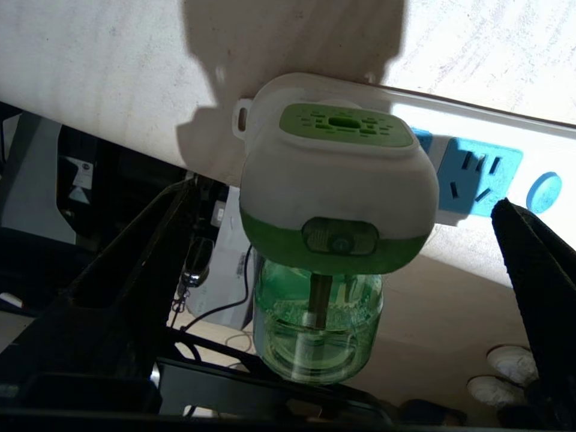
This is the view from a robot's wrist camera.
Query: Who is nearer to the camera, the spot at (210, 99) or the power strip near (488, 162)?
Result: power strip near (488, 162)
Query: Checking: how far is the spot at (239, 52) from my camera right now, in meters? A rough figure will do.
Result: 0.17
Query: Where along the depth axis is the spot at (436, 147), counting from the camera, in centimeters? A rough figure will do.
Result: 15
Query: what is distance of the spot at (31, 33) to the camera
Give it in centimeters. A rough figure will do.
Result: 17
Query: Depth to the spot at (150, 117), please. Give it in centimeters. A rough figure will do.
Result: 19
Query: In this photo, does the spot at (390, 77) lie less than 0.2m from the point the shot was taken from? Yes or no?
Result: yes
